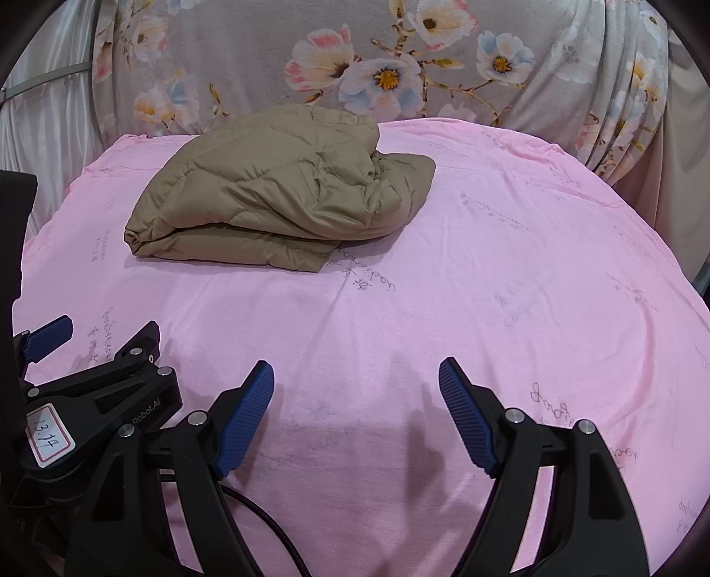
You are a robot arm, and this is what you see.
> What's the camera depth reading for the pink sheet at (488, 284)?
~20.8 cm
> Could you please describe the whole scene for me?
A puffy olive-brown quilted item lies folded on a pink sheet that has scattered handwriting-like marks on it. Behind it hangs grey fabric printed with large flowers, and black robotic gripper parts with blue pads are visible in the foreground.
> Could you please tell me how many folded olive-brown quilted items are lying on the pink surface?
There is one folded olive-brown quilted item.
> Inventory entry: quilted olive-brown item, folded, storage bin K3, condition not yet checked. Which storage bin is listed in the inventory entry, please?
Bin K3
> does the surface at (583, 222) exceed 80 cm in distance from the camera
no
> Please report the distance between the lens and the surface at (360, 456).
~11.5 cm
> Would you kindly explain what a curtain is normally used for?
A curtain is normally used to cover a window or screen off a space for privacy and to block light.
> How far does the pink sheet at (488, 284) sit from the surface at (418, 192)?
~12.7 cm
